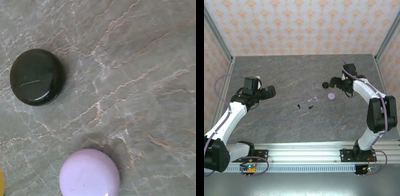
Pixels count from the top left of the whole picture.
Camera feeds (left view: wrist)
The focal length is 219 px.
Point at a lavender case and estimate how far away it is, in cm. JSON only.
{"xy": [90, 181], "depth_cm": 16.5}
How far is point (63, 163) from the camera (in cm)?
17.6
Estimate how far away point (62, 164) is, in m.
0.19
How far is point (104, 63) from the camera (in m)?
0.18
